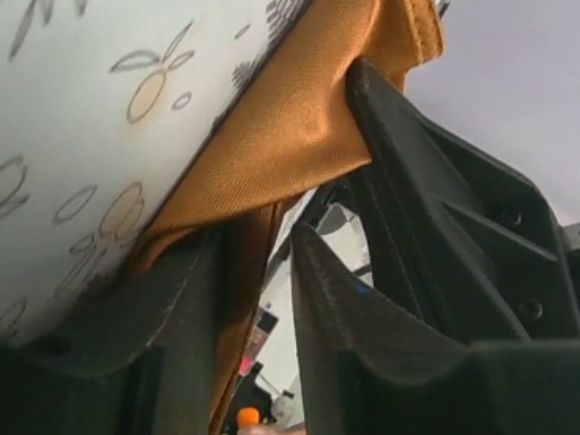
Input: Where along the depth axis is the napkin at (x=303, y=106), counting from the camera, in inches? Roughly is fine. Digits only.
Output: 5
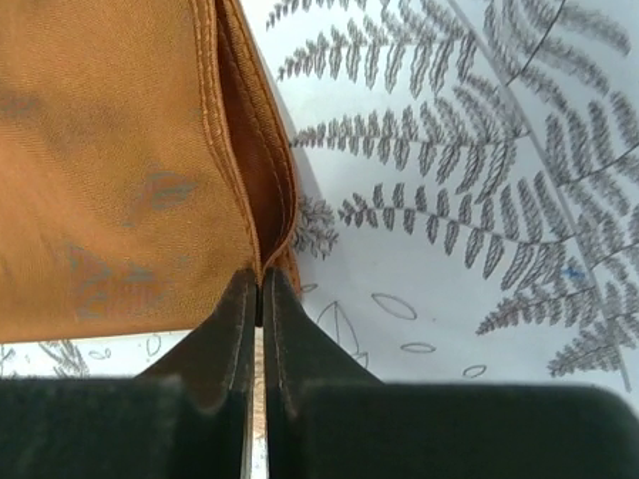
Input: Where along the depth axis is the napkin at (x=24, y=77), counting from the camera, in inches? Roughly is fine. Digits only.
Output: 6
